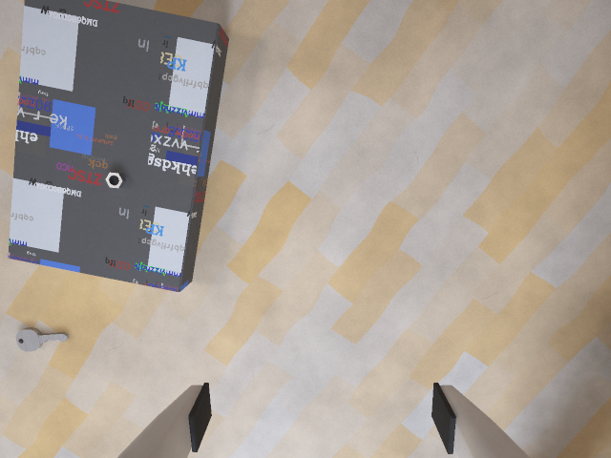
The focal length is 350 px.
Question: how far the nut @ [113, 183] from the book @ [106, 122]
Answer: I'd say 3.9cm.

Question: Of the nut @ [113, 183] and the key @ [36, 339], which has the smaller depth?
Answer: The closer one is the nut.

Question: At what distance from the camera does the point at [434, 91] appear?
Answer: The depth is 24.2cm.

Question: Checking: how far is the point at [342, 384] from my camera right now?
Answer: 27.8cm or so.

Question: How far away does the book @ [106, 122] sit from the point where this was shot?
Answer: I'd say 22.6cm.

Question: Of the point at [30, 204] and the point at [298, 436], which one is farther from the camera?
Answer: The point at [298, 436] is more distant.

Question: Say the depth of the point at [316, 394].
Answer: I'd estimate 28.0cm.

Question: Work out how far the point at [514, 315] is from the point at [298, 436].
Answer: Close to 19.3cm.

